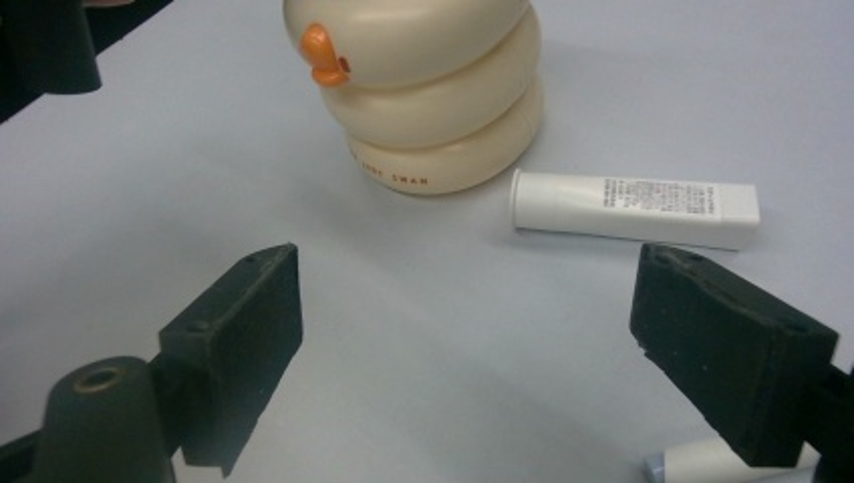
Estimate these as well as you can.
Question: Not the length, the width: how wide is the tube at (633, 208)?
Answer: I'd say 2.3cm.

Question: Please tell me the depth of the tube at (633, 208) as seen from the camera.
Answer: I'd say 16.5cm.

